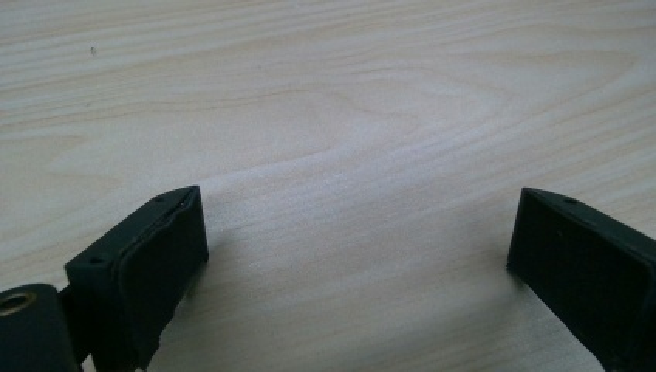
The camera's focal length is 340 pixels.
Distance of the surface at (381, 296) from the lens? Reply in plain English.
The distance between the lens and the surface at (381, 296) is 0.096 m.
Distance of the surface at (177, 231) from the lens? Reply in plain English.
The distance between the lens and the surface at (177, 231) is 0.075 m.
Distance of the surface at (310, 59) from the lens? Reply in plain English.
The distance between the lens and the surface at (310, 59) is 0.139 m.
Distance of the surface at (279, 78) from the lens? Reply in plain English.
The distance between the lens and the surface at (279, 78) is 0.134 m.
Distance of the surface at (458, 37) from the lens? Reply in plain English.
The distance between the lens and the surface at (458, 37) is 0.145 m.
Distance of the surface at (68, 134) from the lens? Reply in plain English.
The distance between the lens and the surface at (68, 134) is 0.122 m.
